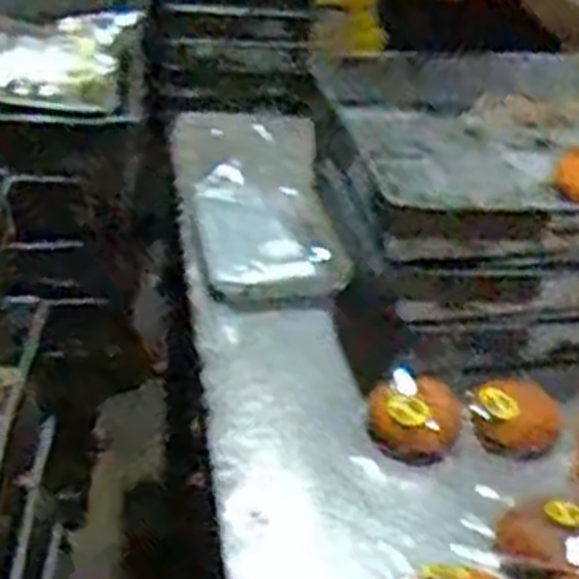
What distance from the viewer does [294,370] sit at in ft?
3.583

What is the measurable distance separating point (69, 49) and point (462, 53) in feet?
1.727

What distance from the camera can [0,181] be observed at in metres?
0.917

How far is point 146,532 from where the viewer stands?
180.4cm

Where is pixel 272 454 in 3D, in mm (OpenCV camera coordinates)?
(-17, 160, 1001)

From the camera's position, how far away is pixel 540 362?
114.1cm

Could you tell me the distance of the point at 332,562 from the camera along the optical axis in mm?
877

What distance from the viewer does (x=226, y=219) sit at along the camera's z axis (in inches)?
50.85

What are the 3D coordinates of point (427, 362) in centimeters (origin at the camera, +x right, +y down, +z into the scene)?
(15.1, 8.0, 112.9)

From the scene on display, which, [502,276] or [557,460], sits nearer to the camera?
[557,460]

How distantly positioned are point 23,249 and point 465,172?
19.61 inches

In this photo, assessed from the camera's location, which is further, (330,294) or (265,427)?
(330,294)

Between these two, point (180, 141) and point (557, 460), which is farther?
point (180, 141)

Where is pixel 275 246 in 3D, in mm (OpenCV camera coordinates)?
(-16, -50, 1224)

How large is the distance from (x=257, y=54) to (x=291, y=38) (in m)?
0.095

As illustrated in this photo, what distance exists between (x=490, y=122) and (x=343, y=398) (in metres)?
0.425

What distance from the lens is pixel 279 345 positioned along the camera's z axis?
3.688 ft

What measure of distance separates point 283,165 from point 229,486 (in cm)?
75.7

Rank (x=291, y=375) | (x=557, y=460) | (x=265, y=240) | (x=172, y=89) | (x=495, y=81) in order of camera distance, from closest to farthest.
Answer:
(x=557, y=460), (x=291, y=375), (x=265, y=240), (x=495, y=81), (x=172, y=89)

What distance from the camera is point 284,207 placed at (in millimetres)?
1306

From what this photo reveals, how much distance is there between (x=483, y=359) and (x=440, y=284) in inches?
4.14

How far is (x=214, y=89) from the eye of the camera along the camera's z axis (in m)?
2.792

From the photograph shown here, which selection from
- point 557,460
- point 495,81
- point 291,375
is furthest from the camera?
point 495,81
